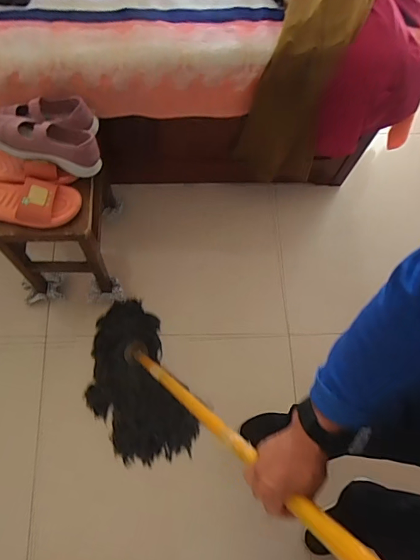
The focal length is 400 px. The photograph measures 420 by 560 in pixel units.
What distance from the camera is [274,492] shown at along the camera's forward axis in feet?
1.60

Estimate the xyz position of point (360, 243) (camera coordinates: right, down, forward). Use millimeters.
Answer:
(721, -175, 2051)

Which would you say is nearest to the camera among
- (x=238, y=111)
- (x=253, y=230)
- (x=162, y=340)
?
(x=238, y=111)

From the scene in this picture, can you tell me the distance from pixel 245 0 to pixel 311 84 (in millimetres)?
270

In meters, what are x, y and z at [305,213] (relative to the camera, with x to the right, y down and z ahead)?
(0.429, -0.300, 1.925)

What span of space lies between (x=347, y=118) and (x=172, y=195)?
0.68m

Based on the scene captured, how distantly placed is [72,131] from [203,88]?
0.37m

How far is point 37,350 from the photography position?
131.0cm

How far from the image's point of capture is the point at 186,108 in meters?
1.12

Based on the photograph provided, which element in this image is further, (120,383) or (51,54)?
(120,383)

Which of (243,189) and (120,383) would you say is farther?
(243,189)

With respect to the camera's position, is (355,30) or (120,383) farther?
(120,383)

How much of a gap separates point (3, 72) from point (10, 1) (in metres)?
0.22

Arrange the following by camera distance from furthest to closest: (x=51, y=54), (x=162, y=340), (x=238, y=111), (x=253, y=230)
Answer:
(x=253, y=230)
(x=162, y=340)
(x=238, y=111)
(x=51, y=54)

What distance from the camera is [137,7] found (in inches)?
41.77

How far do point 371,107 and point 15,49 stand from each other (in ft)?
3.05

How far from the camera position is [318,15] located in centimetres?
99.1

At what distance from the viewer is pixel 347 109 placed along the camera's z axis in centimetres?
114.4

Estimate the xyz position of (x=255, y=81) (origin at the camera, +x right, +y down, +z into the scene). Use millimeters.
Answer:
(108, -496, 1053)

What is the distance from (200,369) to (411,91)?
3.201 ft

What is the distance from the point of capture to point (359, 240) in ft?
6.70

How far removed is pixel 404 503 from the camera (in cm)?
85.8

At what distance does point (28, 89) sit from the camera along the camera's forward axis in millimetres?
1046
